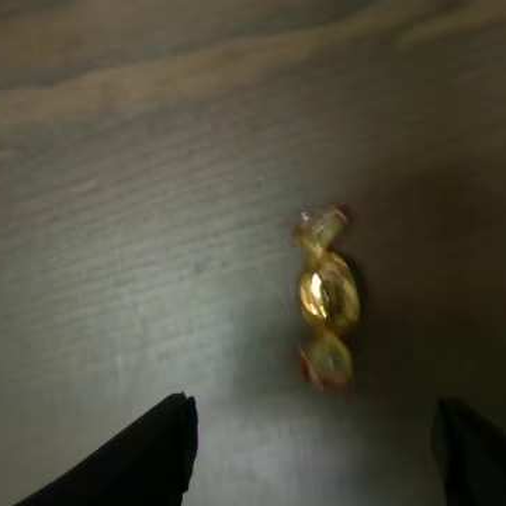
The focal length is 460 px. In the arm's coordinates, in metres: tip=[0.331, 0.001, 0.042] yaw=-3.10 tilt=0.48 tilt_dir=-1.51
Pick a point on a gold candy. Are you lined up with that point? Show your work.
Gold candy: at (326, 295)
Where the gripper would land: (325, 351)
Offset right in the picture ≈ 0.000 m
Offset up in the picture ≈ 0.018 m
Picture right, in the arm's axes = (cos(yaw), sin(yaw)) = (cos(-3.10), sin(-3.10)) = (-0.999, -0.042)
Picture up, in the arm's axes = (-sin(yaw), cos(yaw)) = (0.042, -0.999)
Move = offset right × picture right + offset up × picture up = 0.000 × (-0.999, -0.042) + 0.018 × (0.042, -0.999) = (0.001, -0.018) m
New position = tip + move = (0.331, 0.001) + (0.001, -0.018) = (0.332, -0.017) m
Distance to move = √(0.001² + (-0.018)²) = 0.018 m
Lined up (within 0.02 m)? 0.018 < 0.02, so yes
